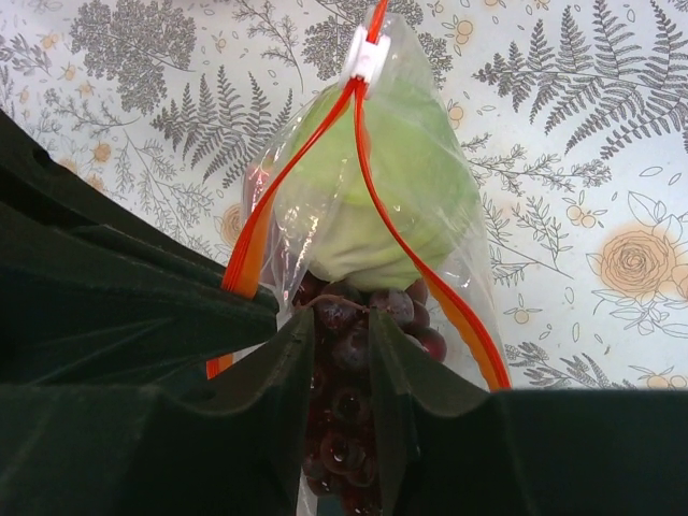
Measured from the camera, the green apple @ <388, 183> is 15.7 centimetres away.
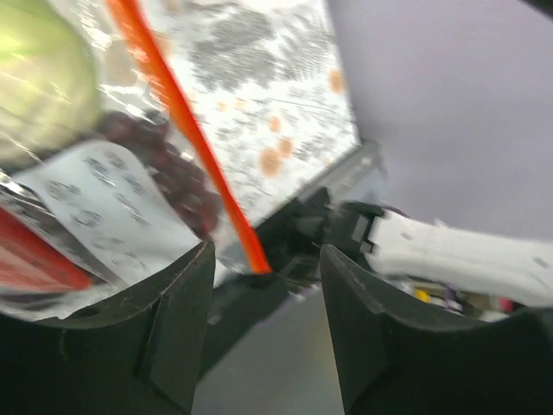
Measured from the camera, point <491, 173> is 56.3 centimetres away.
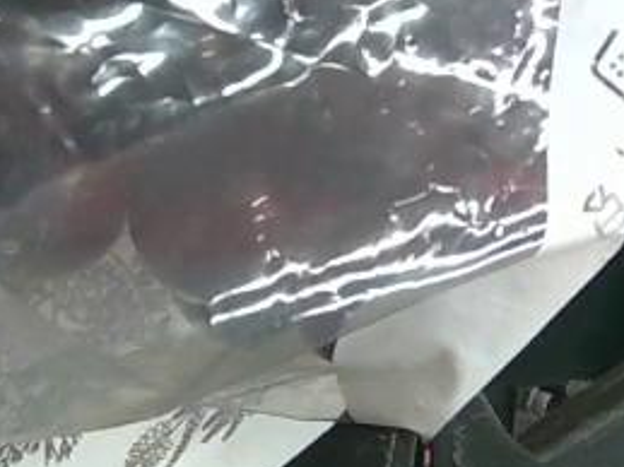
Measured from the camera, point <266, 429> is 23.3 centimetres away.
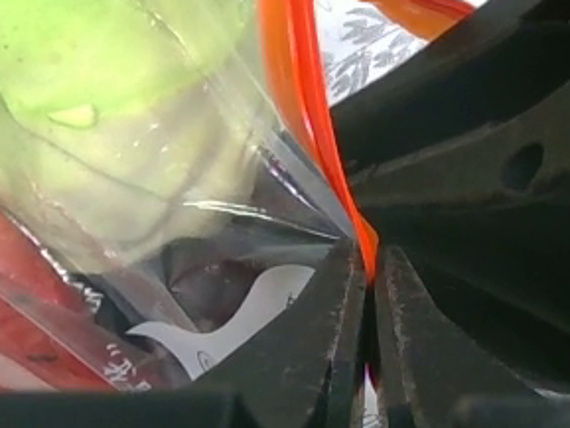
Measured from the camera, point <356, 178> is 16.1 centimetres away.
